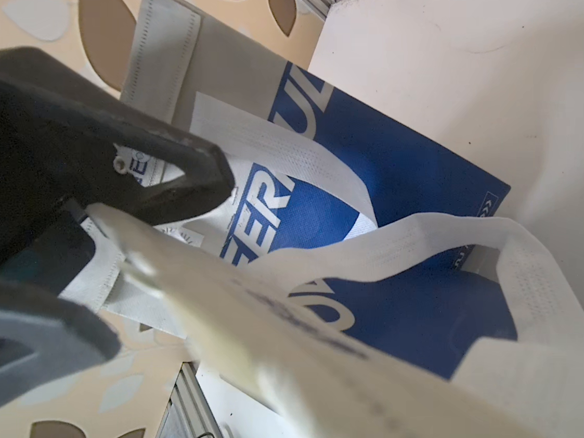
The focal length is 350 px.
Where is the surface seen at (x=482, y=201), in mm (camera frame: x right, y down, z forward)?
(148, -13, 250)

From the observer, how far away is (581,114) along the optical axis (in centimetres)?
23.4

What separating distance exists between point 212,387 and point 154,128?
57.3 cm

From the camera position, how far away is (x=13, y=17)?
0.566 m

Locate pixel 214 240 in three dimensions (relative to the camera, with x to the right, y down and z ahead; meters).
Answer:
(-0.052, 0.015, 0.261)

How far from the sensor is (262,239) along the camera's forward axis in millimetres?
261

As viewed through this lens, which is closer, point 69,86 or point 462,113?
point 69,86

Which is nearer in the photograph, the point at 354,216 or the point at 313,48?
the point at 354,216

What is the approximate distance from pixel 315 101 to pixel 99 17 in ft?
1.728

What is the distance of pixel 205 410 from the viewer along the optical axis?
607mm

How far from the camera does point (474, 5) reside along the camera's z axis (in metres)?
0.360

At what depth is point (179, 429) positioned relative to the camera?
672 mm

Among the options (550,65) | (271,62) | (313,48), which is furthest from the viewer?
(313,48)

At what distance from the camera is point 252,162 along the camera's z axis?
0.243 meters

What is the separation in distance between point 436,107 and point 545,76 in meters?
0.110

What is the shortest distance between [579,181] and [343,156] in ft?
0.571

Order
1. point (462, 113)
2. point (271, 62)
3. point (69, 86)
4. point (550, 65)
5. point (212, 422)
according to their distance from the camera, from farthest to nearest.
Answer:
point (212, 422)
point (462, 113)
point (550, 65)
point (271, 62)
point (69, 86)

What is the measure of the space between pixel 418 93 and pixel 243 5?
0.434m

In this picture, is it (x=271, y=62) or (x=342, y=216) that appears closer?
(x=271, y=62)

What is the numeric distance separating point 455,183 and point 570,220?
3.37 inches

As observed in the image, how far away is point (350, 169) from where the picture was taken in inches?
9.24

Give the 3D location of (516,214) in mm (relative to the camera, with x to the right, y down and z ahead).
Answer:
(181, -4, 254)

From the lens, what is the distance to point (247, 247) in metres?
0.263
